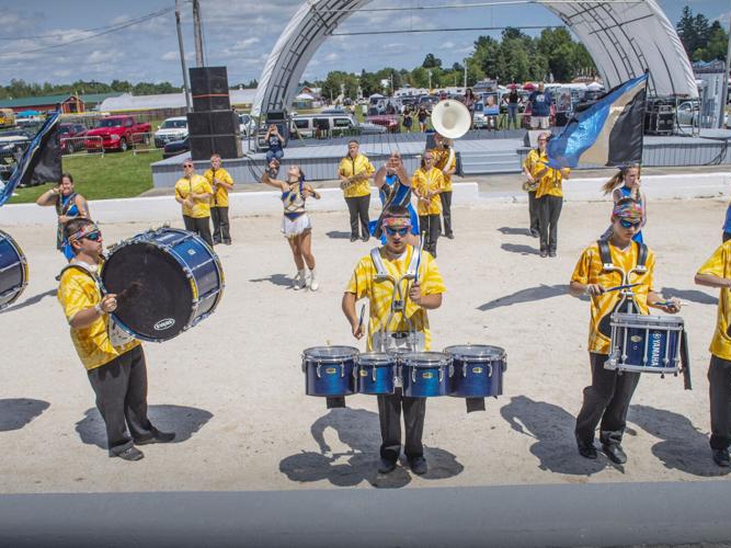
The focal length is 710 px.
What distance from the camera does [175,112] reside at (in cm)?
7563

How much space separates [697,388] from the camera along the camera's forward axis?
6396mm

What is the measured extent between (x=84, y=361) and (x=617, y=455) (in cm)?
382

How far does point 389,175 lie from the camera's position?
10371 mm

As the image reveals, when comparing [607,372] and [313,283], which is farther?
[313,283]

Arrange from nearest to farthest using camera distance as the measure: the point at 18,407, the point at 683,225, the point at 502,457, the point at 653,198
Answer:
the point at 502,457, the point at 18,407, the point at 683,225, the point at 653,198

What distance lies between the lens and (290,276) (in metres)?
11.0

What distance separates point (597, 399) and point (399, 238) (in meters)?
1.74

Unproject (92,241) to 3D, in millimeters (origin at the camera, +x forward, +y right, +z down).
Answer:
(5026, -1906, -226)

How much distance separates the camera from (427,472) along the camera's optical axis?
5029 millimetres

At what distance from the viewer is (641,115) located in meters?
8.87

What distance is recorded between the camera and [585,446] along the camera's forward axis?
5.11m

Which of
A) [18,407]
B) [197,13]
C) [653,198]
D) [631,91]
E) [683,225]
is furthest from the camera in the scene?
[197,13]

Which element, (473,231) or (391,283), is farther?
(473,231)

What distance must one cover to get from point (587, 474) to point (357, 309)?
13.8 feet

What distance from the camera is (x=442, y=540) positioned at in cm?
201

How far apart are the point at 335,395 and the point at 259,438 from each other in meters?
1.54

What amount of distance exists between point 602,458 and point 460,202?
1156 cm

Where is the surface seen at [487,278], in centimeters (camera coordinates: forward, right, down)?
(1036, 177, 7)

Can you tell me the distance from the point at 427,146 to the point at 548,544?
15053 millimetres

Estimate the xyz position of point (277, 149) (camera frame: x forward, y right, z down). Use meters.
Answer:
(21.97, -2.69, -3.81)

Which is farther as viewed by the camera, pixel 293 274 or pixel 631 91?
pixel 293 274

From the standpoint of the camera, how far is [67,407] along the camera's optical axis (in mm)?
6594
